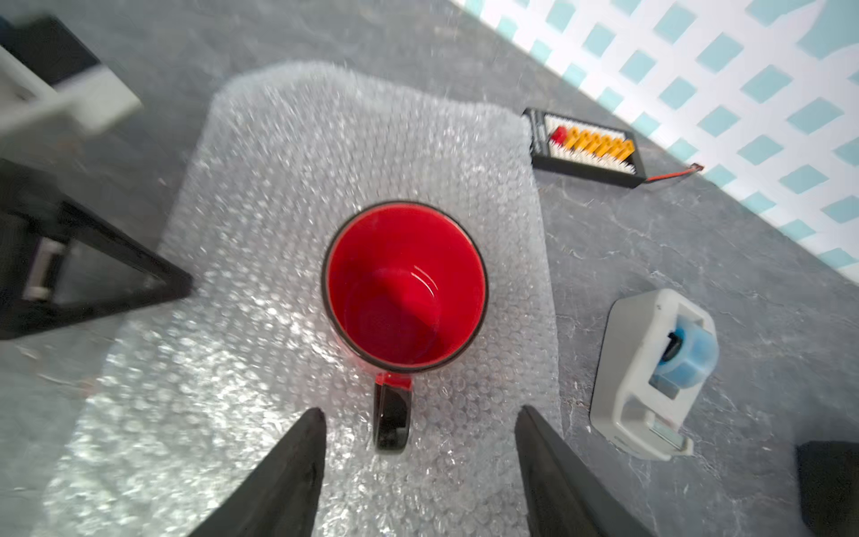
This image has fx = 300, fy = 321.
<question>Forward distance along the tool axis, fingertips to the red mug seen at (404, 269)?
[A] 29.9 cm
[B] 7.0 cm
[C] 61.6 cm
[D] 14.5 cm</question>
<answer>D</answer>
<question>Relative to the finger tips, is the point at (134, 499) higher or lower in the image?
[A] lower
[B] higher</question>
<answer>A</answer>
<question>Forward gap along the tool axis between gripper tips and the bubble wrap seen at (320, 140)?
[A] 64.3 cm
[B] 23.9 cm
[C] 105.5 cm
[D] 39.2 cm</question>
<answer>B</answer>
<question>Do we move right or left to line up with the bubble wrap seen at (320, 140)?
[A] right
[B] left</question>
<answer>B</answer>
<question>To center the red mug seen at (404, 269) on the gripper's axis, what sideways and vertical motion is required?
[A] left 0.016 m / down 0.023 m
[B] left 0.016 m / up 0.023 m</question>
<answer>A</answer>
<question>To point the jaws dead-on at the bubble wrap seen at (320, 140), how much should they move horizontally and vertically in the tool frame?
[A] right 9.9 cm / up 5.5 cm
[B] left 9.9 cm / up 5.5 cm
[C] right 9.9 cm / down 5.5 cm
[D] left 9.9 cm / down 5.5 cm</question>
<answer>B</answer>
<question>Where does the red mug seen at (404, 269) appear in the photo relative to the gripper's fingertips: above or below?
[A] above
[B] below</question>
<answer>A</answer>
